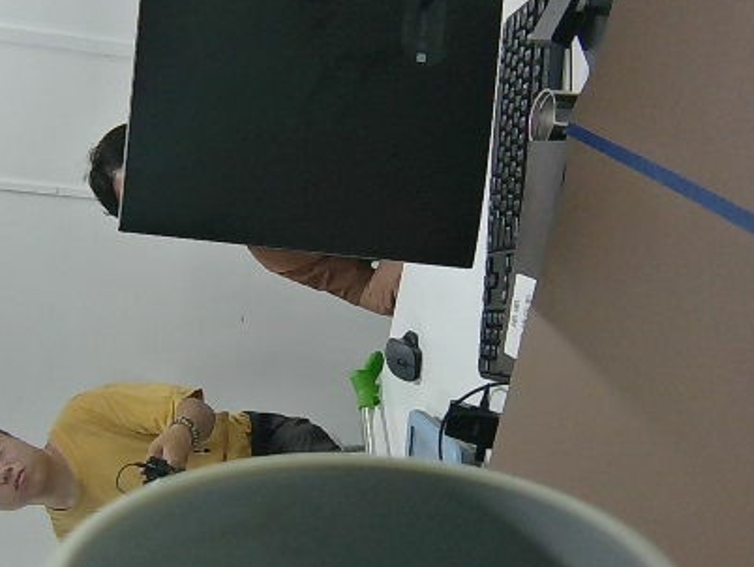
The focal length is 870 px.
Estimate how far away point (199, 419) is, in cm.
202.3
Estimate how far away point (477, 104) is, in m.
0.77
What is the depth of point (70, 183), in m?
2.60
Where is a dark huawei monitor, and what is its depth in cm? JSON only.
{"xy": [314, 66], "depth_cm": 73.8}
